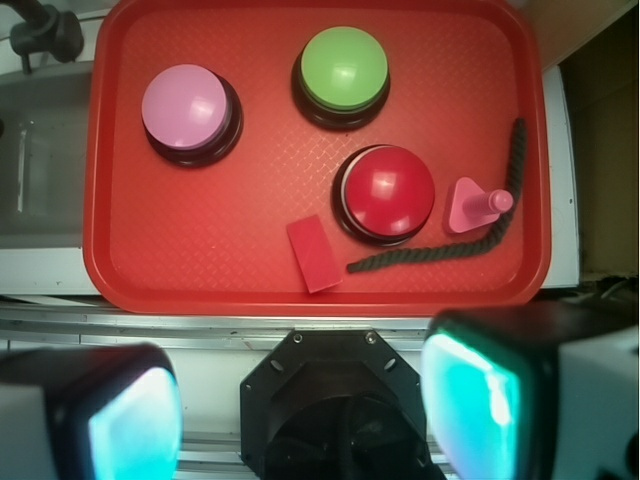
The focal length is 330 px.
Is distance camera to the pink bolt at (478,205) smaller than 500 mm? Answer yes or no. yes
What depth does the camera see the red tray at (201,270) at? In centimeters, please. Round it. I'd estimate 28 cm.
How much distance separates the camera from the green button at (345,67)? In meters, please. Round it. It's about 0.26 m away.
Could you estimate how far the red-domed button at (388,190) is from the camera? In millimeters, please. Looks like 258 mm.
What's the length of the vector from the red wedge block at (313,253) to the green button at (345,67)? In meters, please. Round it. Close to 0.15 m.
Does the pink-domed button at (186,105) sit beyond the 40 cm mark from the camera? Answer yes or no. no
